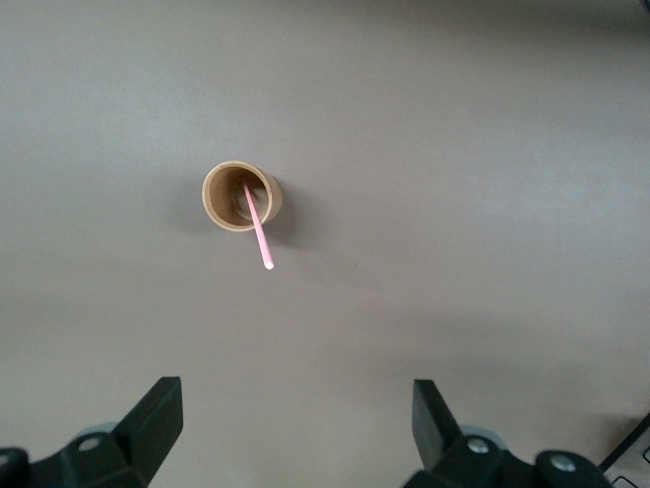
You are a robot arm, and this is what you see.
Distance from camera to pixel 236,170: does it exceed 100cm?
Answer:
no
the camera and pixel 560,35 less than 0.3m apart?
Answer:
no
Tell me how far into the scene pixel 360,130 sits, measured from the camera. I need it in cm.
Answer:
56.8cm
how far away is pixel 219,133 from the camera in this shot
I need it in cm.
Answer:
56.6cm
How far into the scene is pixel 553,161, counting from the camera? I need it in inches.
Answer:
22.7in
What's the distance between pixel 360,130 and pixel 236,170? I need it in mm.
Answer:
191mm
